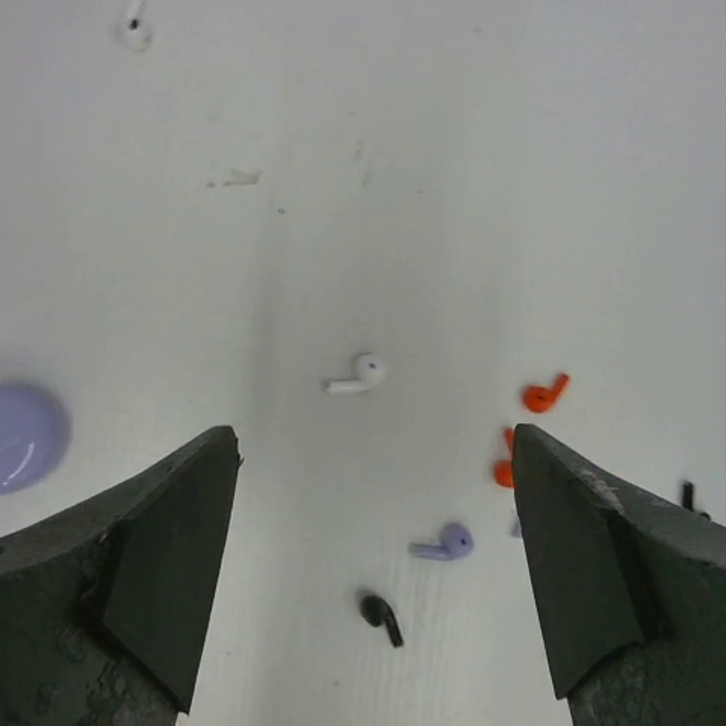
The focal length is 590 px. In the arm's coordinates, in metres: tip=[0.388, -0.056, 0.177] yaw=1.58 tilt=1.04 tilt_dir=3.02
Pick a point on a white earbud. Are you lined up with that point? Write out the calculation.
White earbud: pixel (369, 369)
Going straight down, the gripper lands at: (310, 443)
Offset right in the image ≈ 0.031 m
Offset up in the image ≈ 0.039 m
Image right, in the arm's axes = (cos(yaw), sin(yaw)) = (cos(1.58), sin(1.58)) = (-0.009, 1.000)
Image up, in the arm's axes = (-sin(yaw), cos(yaw)) = (-1.000, -0.009)
Move = offset right × image right + offset up × image up = 0.031 × (-0.009, 1.000) + 0.039 × (-1.000, -0.009) = (-0.039, 0.031) m
Goal = tip + move = (0.388, -0.056) + (-0.039, 0.031) = (0.349, -0.025) m
Distance to move = √((-0.039)² + 0.031²) = 0.050 m
Lined up (within 0.02 m)? 0.050 ≥ 0.02, so no
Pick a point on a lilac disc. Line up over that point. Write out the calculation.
Lilac disc: pixel (3, 437)
Going straight down, the gripper lands at: (310, 443)
Offset right in the image ≈ -0.138 m
Offset up in the image ≈ 0.003 m
Image right, in the arm's axes = (cos(yaw), sin(yaw)) = (cos(1.58), sin(1.58)) = (-0.009, 1.000)
Image up, in the arm's axes = (-sin(yaw), cos(yaw)) = (-1.000, -0.009)
Move = offset right × image right + offset up × image up = -0.138 × (-0.009, 1.000) + 0.003 × (-1.000, -0.009) = (-0.002, -0.138) m
Goal = tip + move = (0.388, -0.056) + (-0.002, -0.138) = (0.386, -0.194) m
Distance to move = √((-0.002)² + (-0.138)²) = 0.138 m
Already lined up (within 0.02 m)? 0.138 ≥ 0.02, so no
